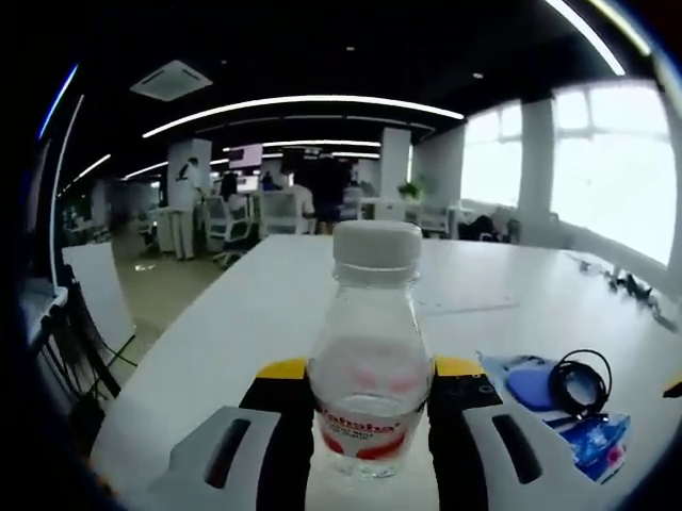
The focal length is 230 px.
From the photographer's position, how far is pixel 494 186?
3045 millimetres

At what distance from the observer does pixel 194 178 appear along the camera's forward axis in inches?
89.75

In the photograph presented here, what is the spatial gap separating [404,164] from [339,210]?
3.33 metres

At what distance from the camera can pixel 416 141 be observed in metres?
5.59

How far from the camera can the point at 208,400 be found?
17.9cm

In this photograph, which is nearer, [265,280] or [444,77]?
[265,280]

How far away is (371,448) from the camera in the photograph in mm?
80

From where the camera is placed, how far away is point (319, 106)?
392.4 centimetres

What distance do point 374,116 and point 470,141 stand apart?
7.120 feet

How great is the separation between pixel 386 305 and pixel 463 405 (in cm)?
4.6

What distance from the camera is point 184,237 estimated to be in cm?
245.1

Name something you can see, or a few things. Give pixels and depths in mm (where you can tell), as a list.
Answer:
- white table (501, 282): 549 mm
- blue packet (599, 442)
- cable (575, 381)
- clear plastic bottle (370, 351)

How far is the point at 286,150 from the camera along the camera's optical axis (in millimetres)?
2796

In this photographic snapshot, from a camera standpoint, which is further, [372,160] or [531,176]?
[372,160]

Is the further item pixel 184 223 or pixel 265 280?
pixel 184 223

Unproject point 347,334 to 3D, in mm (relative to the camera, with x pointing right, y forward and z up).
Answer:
(-6, 78, -26)

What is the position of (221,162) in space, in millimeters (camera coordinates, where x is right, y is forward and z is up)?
(-3118, 3888, 2196)

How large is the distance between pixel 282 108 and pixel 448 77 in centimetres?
330.9
